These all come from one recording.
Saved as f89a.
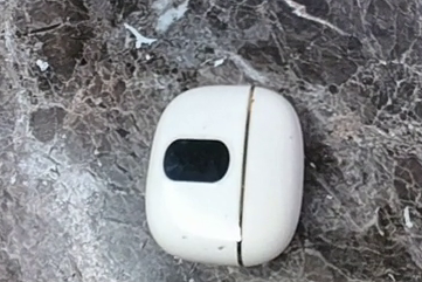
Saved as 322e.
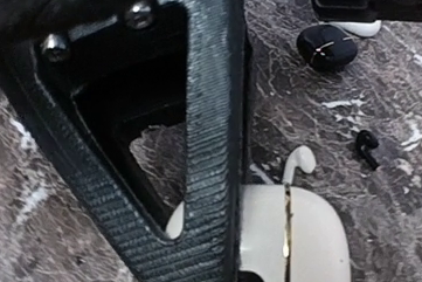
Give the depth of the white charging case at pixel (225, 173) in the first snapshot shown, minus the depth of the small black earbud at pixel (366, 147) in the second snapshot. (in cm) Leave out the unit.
-17.5

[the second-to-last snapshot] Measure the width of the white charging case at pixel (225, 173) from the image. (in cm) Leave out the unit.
4.3

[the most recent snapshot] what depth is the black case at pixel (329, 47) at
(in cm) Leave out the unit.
32.5

